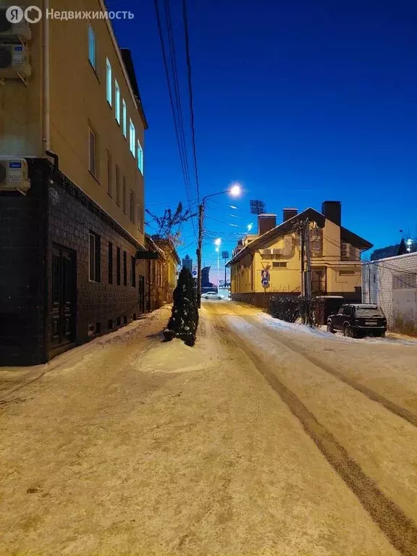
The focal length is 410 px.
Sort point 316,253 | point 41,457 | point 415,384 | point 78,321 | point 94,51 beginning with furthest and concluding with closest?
point 316,253 > point 94,51 > point 78,321 > point 415,384 > point 41,457

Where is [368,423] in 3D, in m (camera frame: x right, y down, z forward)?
(2.15, 1.95, 5.46)

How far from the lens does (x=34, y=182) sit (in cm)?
797

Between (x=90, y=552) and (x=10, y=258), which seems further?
(x=10, y=258)

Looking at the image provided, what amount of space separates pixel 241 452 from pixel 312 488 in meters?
0.88

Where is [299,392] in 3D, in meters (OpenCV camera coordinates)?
(1.56, 1.97, 7.01)

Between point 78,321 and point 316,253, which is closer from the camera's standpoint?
point 78,321

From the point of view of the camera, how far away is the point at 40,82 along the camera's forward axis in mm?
8086

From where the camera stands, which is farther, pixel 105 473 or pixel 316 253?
pixel 316 253

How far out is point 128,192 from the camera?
18703mm

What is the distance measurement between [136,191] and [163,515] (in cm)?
1911

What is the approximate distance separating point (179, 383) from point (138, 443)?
2711 mm

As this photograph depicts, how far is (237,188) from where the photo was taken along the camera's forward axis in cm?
2612

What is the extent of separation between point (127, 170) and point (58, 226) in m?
10.2

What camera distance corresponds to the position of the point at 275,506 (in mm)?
3252

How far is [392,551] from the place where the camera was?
9.25ft

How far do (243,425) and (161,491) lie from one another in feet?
6.10

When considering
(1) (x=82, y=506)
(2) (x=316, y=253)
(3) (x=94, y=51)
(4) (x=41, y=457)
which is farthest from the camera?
(2) (x=316, y=253)

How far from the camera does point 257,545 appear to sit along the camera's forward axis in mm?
2770

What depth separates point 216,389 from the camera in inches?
268

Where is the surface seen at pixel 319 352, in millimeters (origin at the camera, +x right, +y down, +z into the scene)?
(3101, 2071, 11383)

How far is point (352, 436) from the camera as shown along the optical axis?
5.04 metres

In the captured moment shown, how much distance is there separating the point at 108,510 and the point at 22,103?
25.4 feet
